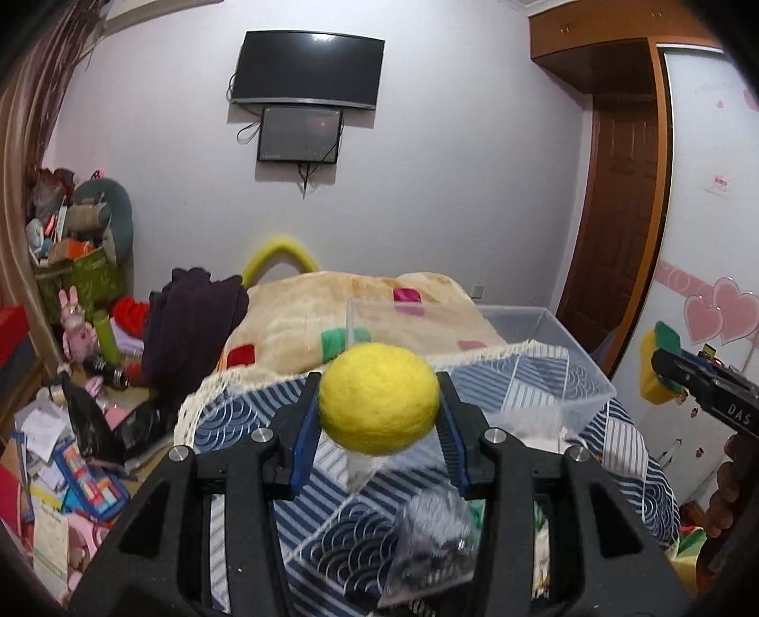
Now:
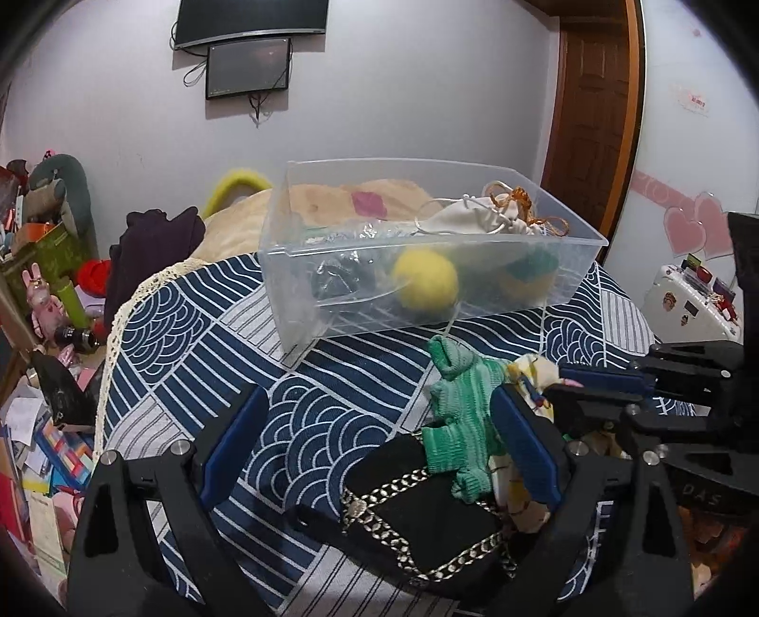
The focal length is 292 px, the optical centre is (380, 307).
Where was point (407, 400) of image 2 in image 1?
hidden
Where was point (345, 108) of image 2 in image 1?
[389, 188]
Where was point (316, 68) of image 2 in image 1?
[364, 144]
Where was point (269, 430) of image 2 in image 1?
[337, 538]
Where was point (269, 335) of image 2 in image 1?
[335, 462]
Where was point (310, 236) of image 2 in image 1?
hidden
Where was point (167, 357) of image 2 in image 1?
hidden
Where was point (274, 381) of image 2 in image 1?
[341, 501]
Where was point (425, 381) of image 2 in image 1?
hidden
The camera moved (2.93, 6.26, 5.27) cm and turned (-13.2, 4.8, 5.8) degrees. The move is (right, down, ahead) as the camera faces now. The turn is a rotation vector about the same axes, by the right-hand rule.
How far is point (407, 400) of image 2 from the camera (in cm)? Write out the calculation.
In image 1: hidden, so can't triangulate
Estimated depth ≈ 16.3 cm
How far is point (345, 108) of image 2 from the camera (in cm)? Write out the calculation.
In image 1: (389, 188)
Lens distortion: too large to triangulate
Estimated depth ≈ 123.2 cm
